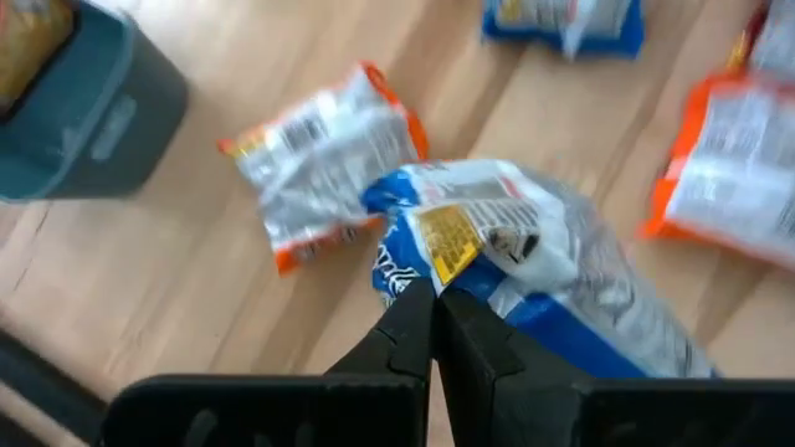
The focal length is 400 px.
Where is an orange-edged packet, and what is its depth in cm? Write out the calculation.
Pixel: (311, 157)
Opposite edges: (260, 204), (416, 118)
Size in pixels = √((416 − 260)² + (204 − 118)²) = 178 px
Actual size ≈ 12.2 cm
Distance from the camera = focal length × actual size ÷ size in pixels = 400 × 12.2 ÷ 178 = 27.4 cm
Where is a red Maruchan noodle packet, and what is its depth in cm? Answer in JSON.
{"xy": [724, 190], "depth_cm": 24.0}
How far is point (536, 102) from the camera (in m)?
0.292
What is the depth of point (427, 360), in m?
0.063
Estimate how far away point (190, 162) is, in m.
0.322
